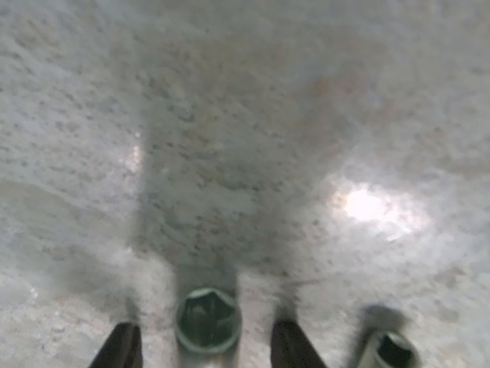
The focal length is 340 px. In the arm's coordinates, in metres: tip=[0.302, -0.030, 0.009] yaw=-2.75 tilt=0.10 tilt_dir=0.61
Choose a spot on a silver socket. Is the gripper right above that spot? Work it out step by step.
Silver socket: pixel (206, 364)
Going straight down, the gripper lands at: (206, 340)
Error right in the image ≈ 0.001 m
Error up in the image ≈ 0.008 m (measured parallel to the ground, though from here the point appears below the landing spot)
Image right, in the arm's axes = (cos(yaw), sin(yaw)) = (cos(-2.75), sin(-2.75)) = (-0.924, -0.382)
Image up, in the arm's axes = (-sin(yaw), cos(yaw)) = (0.382, -0.924)
Move = error right × image right + error up × image up = 0.001 × (-0.924, -0.382) + 0.008 × (0.382, -0.924) = (0.002, -0.008) m
New position = tip + move = (0.302, -0.030) + (0.002, -0.008) = (0.304, -0.038) m
Length of the move = √(0.002² + (-0.008)²) = 0.008 m
Lined up (within 0.02 m)? 0.008 < 0.02, so yes
